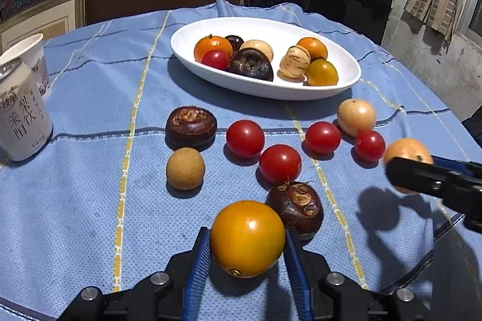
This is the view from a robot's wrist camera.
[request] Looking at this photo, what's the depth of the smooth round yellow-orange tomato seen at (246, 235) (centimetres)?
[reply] roughly 10.4 centimetres
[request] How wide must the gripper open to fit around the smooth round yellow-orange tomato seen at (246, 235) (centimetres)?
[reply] roughly 3.7 centimetres
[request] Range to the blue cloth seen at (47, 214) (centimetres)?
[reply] roughly 13.5 centimetres
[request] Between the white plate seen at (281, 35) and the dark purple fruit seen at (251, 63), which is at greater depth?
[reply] the white plate
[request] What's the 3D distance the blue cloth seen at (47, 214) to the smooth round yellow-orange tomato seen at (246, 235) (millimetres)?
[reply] roughly 158 millimetres
